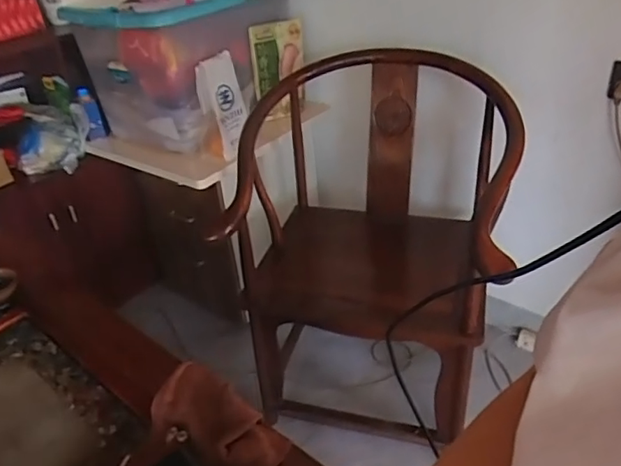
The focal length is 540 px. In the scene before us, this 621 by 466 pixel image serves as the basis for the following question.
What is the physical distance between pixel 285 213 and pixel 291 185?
0.091 metres

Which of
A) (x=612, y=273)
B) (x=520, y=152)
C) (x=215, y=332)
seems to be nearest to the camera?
(x=612, y=273)

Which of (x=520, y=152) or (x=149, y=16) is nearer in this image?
(x=520, y=152)

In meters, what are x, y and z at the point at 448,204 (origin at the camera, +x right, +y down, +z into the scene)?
(0.416, -0.087, 1.643)

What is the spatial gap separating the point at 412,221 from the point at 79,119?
108.0 cm

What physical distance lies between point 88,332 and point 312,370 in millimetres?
1013

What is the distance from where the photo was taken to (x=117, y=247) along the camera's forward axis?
185.4 cm

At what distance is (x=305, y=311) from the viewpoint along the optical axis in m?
1.320

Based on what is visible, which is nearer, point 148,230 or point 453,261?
point 453,261

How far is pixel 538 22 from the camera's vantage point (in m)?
1.115

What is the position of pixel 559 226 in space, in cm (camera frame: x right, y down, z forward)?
(71.9, -1.9, 156.9)

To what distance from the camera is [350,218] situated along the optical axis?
5.241 ft

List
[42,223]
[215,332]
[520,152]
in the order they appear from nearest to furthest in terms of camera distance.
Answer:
[520,152], [42,223], [215,332]

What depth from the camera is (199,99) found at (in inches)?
59.15

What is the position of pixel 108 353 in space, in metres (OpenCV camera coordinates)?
(-0.329, 0.196, 0.886)

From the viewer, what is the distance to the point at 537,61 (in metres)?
1.204

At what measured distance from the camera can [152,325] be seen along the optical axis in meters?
2.044

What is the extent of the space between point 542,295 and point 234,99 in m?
1.118

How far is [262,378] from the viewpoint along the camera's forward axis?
4.891ft

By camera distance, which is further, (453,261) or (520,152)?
(453,261)

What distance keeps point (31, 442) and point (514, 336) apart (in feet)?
4.782

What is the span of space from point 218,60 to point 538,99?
822mm

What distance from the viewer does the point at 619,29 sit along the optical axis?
4.037 ft
